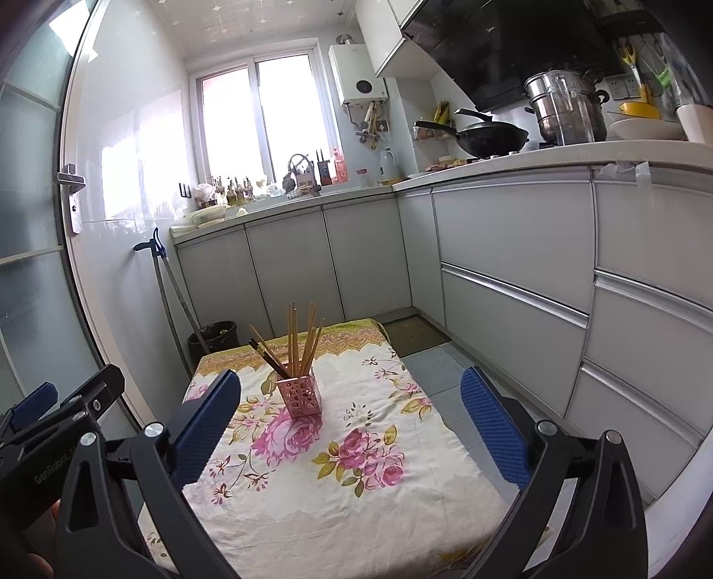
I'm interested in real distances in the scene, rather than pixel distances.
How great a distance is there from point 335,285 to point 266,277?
36.7 centimetres

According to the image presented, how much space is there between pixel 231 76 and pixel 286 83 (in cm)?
48.7

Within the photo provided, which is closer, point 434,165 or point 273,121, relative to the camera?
point 434,165

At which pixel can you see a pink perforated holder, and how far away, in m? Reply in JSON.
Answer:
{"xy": [300, 395], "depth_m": 0.523}

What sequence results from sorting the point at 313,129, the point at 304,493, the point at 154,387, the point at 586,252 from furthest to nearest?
1. the point at 313,129
2. the point at 154,387
3. the point at 586,252
4. the point at 304,493

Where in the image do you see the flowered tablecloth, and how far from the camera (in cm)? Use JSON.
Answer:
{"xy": [339, 490], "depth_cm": 34.4}

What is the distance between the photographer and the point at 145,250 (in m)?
0.90

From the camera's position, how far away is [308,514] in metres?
0.30

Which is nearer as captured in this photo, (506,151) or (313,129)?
(506,151)

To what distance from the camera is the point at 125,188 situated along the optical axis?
764mm

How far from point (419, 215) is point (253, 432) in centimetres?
109.8

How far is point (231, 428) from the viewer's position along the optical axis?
0.52 metres

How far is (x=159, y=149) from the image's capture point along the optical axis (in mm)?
1090

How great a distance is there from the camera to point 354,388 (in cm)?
60.5

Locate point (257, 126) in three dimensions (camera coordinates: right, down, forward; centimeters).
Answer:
(-71.6, -128.4, 172.7)

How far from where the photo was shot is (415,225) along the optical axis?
1.28m

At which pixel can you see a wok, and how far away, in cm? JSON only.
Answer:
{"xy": [486, 136], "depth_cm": 84.5}

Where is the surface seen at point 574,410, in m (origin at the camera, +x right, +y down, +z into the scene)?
(0.596, 0.310, 0.503)

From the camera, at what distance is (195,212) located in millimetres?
1318

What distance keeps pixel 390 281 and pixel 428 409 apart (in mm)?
1088
